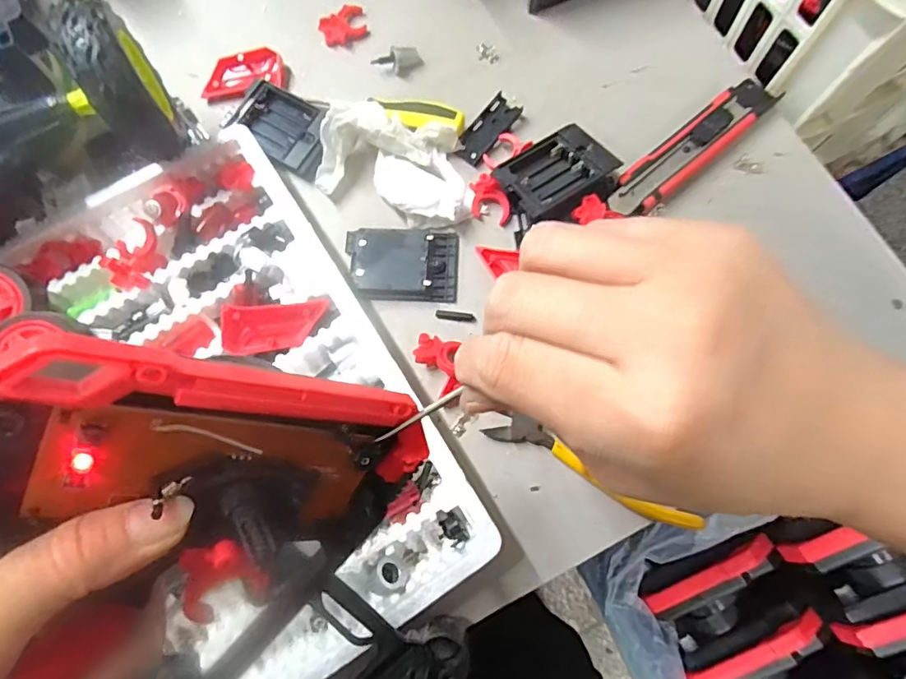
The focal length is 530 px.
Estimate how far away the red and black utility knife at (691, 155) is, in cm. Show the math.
Edge pixels: (613, 211), (764, 89)
True size parallel to the image plane ≈ 14.7 cm
Size in the image = √((764 - 613)² + (211 - 89)²) = 194 px
Distance = focal length × true size / size in the image = 530 × 14.7 / 194 = 40.2 cm
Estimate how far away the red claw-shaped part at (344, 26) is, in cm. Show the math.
Edge pixels: (319, 31), (363, 8)
True size parallel to the image plane ≈ 4.1 cm
Size in the image = √((363 - 319)² + (31 - 8)²) = 50 px
Distance = focal length × true size / size in the image = 530 × 4.1 / 50 = 43.5 cm
